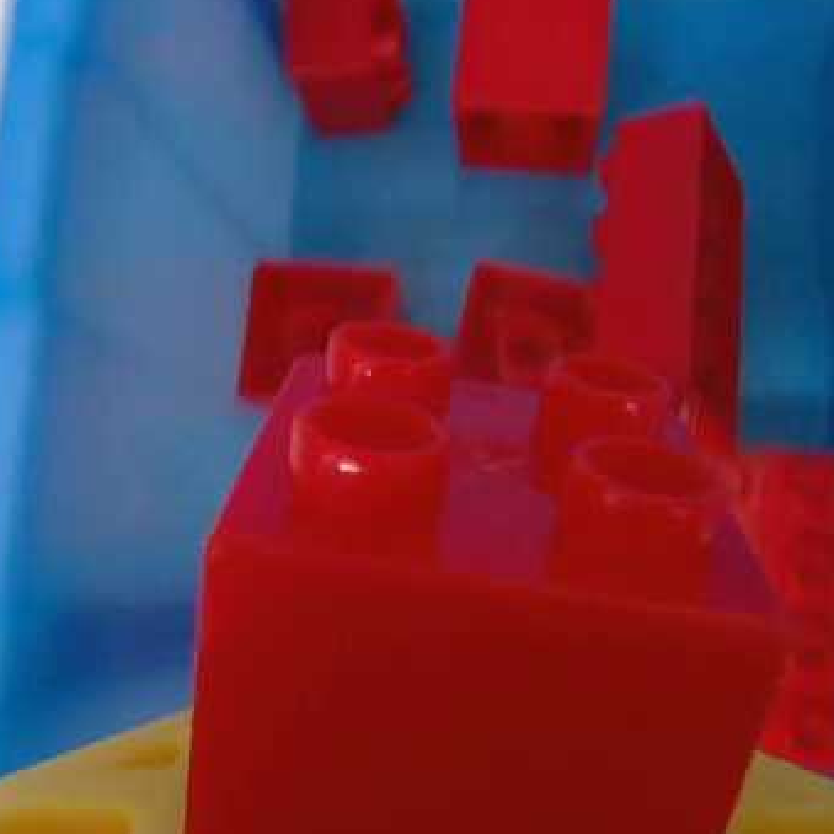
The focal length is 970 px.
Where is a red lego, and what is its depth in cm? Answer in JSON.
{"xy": [540, 3], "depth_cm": 20.6}
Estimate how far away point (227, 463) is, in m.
0.199
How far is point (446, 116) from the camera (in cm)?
23.5
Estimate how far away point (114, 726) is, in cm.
15.0
